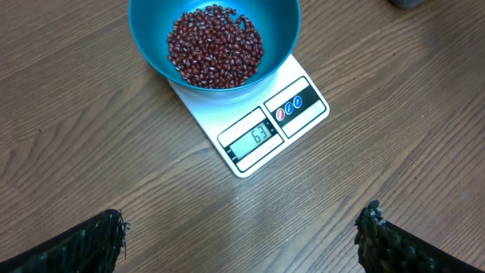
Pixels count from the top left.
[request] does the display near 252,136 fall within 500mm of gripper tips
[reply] Yes.
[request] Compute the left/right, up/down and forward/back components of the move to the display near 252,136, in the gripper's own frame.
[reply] 11mm to the right, 62mm down, 203mm forward.
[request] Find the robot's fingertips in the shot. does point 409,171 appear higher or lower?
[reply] Higher.
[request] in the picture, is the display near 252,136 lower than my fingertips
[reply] No.
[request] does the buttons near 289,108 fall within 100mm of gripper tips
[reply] No.
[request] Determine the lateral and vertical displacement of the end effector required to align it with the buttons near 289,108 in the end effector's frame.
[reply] 58mm to the right, 34mm down.
